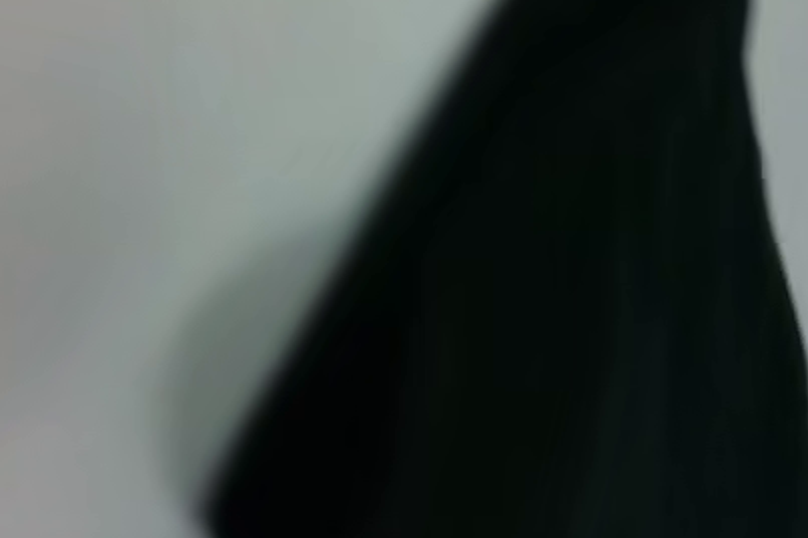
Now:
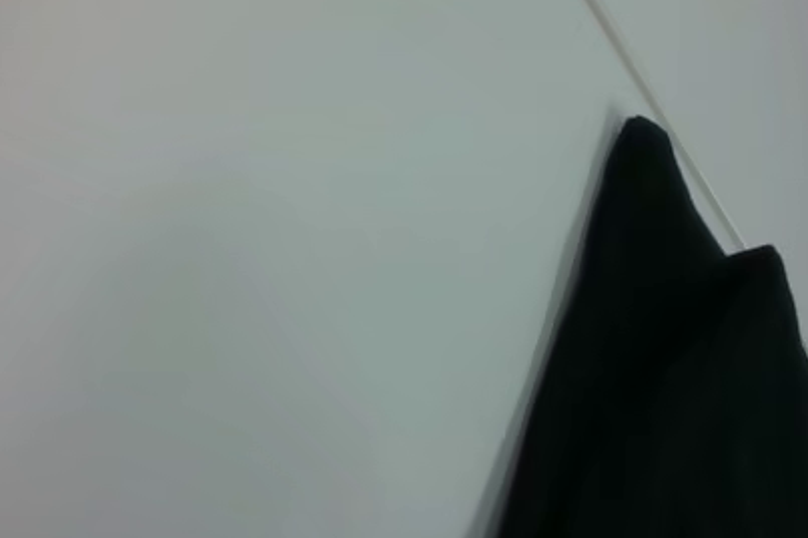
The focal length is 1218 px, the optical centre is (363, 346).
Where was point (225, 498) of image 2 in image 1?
[214, 5]
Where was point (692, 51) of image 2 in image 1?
out of view
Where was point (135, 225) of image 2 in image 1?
out of view
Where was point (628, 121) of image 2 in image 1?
out of view
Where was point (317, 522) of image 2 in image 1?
[292, 67]
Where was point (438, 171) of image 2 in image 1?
out of view
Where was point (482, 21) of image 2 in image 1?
out of view
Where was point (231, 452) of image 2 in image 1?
out of view
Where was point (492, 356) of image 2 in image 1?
out of view
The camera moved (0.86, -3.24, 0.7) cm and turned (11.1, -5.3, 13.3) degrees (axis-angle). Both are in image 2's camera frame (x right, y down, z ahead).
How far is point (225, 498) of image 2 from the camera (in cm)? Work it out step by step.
Same point in image 1: (214, 5)
Lens distortion: small
Without the rotation = (214, 5) rotated by (-11.1, 5.3, -13.3) degrees = (285, 278)
Parallax in y = 278 − 498 = -220 px
Pixels from centre = 278 − 346 = -68 px
Depth = (focal length × move down − pixels from centre × move ahead) / parallax = (1218 × (-3.24) − (-68) × 0.7) / (-220) = (-3946.32 − (-47.6)) / (-220) = -3898.72 / (-220) = 17.7 cm
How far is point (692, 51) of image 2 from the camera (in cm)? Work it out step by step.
Same point in image 1: out of view, so can't triangulate
Depth ≈ 35.4 cm
